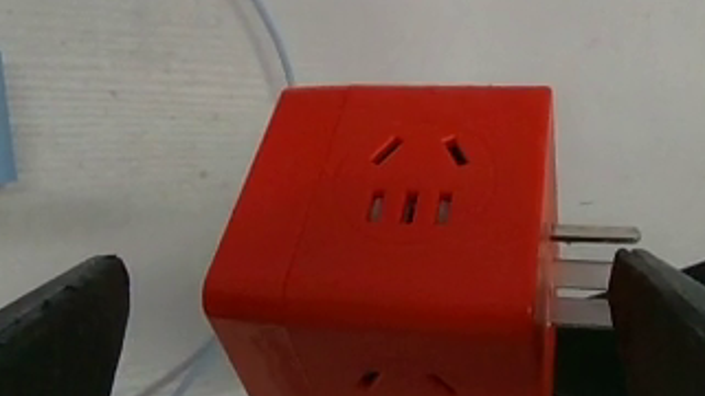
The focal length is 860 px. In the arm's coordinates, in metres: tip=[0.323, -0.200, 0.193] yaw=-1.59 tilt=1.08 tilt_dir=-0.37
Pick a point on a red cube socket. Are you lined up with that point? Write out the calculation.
Red cube socket: pixel (383, 280)
Spot straight below the gripper: (371, 265)
Offset right in the picture ≈ -0.001 m
Offset up in the picture ≈ -0.002 m
Picture right, in the arm's axes = (cos(yaw), sin(yaw)) = (cos(-1.59), sin(-1.59)) = (-0.019, -1.000)
Picture up, in the arm's axes = (-sin(yaw), cos(yaw)) = (1.000, -0.019)
Move = offset right · picture right + offset up · picture up = -0.001 · (-0.019, -1.000) + (-0.002) · (1.000, -0.019) = (-0.002, 0.001) m
Target = tip + move = (0.323, -0.200) + (-0.002, 0.001) = (0.321, -0.199) m
Length of the move = √((-0.002)² + 0.001²) = 0.002 m
Lined up (within 0.02 m)? 0.002 < 0.02, so yes
